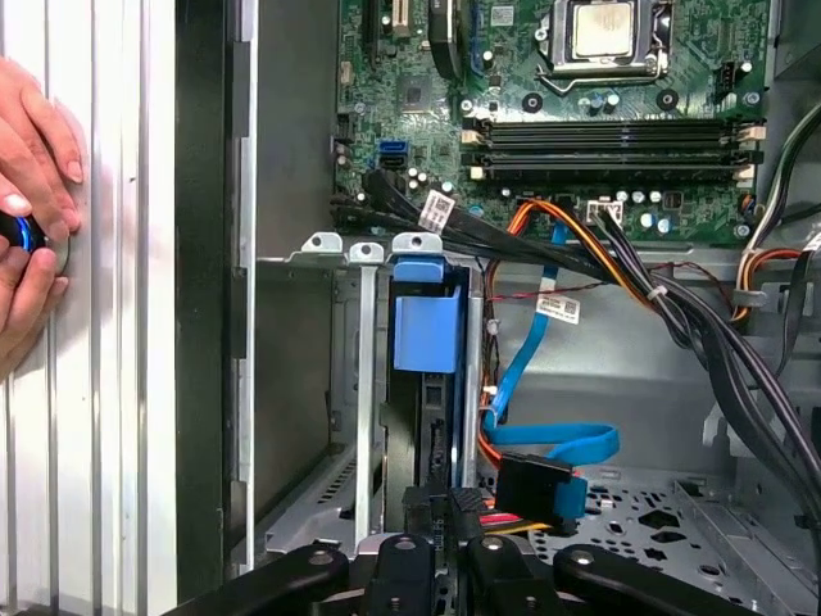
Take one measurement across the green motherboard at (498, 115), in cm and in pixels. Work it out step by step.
True size ≈ 24.2 cm
Endpoints: (339, 111), (761, 123)
Apparent size = √((761 − 339)² + (123 − 111)²) = 422 px
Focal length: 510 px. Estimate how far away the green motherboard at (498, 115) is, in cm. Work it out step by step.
Distance from the camera = focal length × true size / apparent size = 510 × 24.2 / 422 = 29.2 cm
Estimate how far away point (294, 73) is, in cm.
25.2
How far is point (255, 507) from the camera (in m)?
0.21
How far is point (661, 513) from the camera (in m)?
0.28
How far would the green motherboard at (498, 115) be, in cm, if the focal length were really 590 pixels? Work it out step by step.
Distance from the camera = focal length × true size / apparent size = 590 × 24.2 / 422 = 33.8 cm
